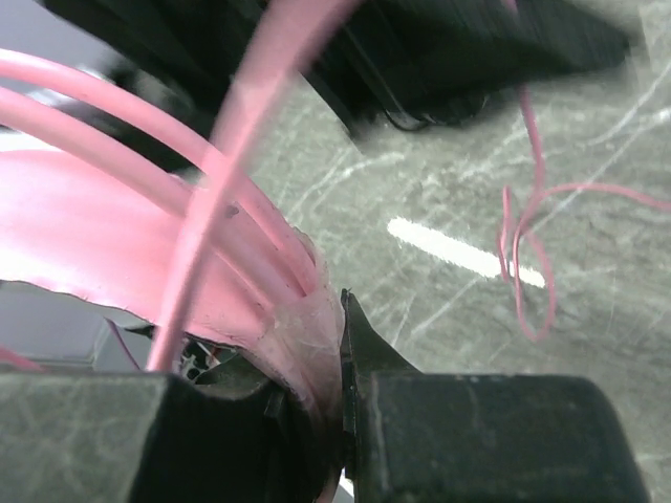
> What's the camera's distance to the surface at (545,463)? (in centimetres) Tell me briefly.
Roughly 3.0 cm from the viewpoint.
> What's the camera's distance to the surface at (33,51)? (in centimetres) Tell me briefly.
Roughly 62.0 cm from the viewpoint.
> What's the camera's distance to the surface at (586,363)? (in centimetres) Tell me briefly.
Roughly 39.9 cm from the viewpoint.
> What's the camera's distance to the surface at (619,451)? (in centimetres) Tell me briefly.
Roughly 3.2 cm from the viewpoint.
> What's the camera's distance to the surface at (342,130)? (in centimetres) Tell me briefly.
Roughly 65.4 cm from the viewpoint.
